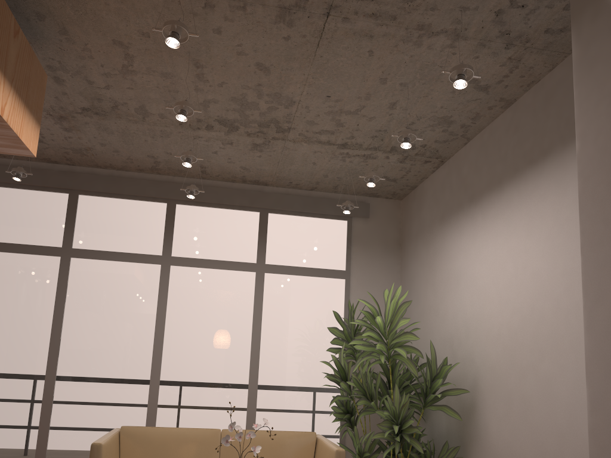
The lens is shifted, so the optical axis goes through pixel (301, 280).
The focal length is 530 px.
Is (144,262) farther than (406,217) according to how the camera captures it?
No

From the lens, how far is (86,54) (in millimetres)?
3591

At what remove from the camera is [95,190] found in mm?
5627

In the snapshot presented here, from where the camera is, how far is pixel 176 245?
5.72m

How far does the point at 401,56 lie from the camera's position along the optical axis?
3432 mm

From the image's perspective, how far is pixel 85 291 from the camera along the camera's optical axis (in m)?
5.49

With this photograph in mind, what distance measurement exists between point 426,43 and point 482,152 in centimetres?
137

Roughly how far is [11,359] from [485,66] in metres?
5.01

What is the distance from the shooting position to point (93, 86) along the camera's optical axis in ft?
13.2

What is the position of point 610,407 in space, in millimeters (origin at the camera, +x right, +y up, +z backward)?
(1068, -442, -1825)

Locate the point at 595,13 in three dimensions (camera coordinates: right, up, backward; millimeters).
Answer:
(1146, 1042, -2056)

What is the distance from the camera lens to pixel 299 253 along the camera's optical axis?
234 inches

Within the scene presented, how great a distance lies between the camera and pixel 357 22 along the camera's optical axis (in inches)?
123

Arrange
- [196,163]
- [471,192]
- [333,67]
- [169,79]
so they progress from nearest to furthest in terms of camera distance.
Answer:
[333,67], [169,79], [471,192], [196,163]

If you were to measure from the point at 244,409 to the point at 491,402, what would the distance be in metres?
2.64

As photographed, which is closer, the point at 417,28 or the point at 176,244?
the point at 417,28

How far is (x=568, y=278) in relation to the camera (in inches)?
125

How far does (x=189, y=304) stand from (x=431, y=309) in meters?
2.52

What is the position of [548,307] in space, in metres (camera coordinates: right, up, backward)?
(1.57, -0.17, -3.35)

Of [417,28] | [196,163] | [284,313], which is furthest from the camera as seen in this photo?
[284,313]

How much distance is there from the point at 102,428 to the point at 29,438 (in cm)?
68

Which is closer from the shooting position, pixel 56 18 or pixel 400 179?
pixel 56 18

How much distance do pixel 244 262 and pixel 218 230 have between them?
1.49ft
